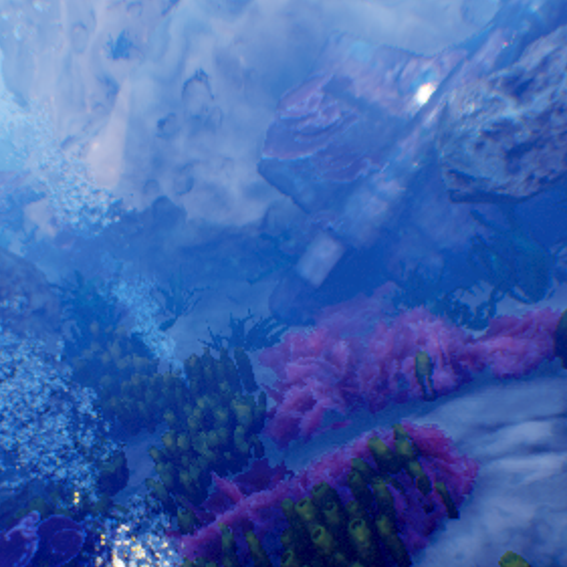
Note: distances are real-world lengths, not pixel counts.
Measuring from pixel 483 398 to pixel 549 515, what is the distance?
73.3 inches

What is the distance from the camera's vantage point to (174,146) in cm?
1321

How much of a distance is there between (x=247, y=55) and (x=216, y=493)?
9.33 m

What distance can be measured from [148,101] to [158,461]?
8280 mm

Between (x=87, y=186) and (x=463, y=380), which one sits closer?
(x=463, y=380)

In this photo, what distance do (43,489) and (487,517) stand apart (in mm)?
4603

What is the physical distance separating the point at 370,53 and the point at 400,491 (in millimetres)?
8284

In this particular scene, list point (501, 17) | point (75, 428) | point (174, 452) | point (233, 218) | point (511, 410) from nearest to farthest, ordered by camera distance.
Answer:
point (511, 410), point (174, 452), point (75, 428), point (501, 17), point (233, 218)

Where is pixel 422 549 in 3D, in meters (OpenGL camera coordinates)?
(1.08, -2.09, -4.91)

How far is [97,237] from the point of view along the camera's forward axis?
47.0 feet

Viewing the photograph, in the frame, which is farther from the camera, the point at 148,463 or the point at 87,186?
the point at 87,186

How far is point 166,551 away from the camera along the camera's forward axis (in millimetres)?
6090

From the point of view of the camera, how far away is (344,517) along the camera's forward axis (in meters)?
4.94

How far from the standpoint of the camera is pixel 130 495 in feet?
23.9

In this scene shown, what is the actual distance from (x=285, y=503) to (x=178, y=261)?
9.20m

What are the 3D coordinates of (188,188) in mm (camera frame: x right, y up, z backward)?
(-1895, 1702, -12866)

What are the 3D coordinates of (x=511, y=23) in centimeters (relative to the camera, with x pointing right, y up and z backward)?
(311, 350, -1071)

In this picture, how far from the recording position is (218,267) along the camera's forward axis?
1396 centimetres

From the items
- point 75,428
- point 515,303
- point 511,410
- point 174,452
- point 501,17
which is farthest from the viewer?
point 501,17

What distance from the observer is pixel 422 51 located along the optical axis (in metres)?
12.8

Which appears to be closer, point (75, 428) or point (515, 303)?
point (75, 428)

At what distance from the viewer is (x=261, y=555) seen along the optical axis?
188 inches

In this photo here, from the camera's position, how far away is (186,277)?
14.0m
